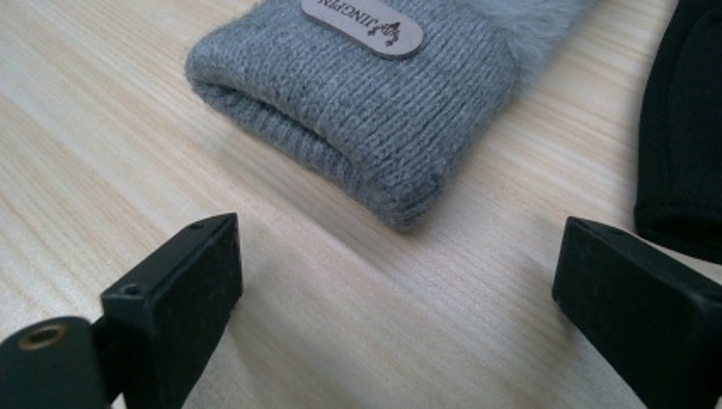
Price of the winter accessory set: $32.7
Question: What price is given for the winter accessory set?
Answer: $32.7

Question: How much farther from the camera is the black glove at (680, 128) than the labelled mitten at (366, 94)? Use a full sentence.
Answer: The distance from the camera to the black glove at (680, 128) minus the distance to the labelled mitten at (366, 94) comes out to 22 millimeters.

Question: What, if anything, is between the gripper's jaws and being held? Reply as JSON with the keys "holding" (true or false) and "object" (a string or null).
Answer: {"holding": false, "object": null}

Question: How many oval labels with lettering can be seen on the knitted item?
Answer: There is one oval label.

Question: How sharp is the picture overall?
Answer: Slightly soft and grainy

